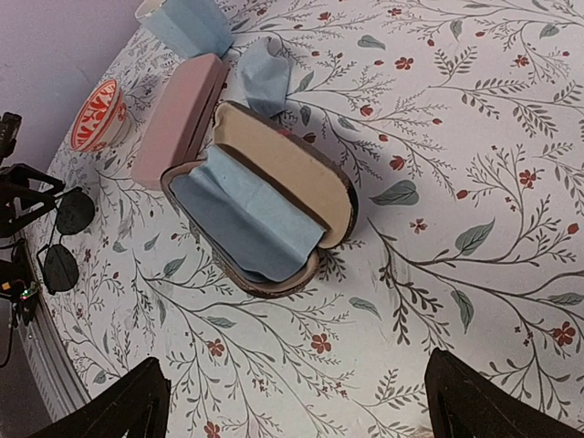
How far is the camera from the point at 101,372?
0.911 ft

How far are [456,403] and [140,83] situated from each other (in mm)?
541

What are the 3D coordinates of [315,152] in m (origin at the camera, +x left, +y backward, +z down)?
(-0.014, -0.195, -0.041)

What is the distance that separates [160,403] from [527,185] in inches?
9.32

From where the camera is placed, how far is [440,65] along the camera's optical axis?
224 mm

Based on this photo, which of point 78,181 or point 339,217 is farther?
point 78,181

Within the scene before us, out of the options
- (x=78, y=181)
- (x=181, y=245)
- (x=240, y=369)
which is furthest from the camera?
(x=78, y=181)

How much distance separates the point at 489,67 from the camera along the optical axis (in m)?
0.204

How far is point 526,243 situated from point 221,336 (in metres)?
0.232

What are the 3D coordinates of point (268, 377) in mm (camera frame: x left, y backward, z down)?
(18, -205, 116)

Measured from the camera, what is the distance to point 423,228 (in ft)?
0.636

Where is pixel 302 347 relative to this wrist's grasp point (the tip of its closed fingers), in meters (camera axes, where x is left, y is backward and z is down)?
(-0.005, -0.109, 0.037)

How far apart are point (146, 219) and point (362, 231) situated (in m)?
0.229

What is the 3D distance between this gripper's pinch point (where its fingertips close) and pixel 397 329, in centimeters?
11.0

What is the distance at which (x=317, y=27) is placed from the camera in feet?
0.977

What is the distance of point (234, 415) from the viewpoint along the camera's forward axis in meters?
0.204

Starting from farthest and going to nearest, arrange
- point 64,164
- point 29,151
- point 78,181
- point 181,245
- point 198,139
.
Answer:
point 29,151
point 64,164
point 78,181
point 198,139
point 181,245

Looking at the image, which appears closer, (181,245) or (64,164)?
(181,245)

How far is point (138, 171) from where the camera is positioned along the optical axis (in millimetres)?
296

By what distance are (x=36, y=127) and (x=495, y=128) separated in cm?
80.5

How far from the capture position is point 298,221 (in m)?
0.216

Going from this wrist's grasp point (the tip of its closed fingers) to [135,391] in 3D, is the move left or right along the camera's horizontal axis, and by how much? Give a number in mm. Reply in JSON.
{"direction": "left", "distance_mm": 48}

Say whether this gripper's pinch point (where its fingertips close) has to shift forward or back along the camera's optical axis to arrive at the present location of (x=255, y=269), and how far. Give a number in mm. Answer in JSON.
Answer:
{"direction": "forward", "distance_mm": 101}

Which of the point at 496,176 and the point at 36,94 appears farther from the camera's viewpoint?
the point at 36,94

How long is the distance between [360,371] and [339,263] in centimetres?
7.5

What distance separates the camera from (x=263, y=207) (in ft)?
0.757

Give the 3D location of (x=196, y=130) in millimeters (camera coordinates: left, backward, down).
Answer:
(98, -297, -87)
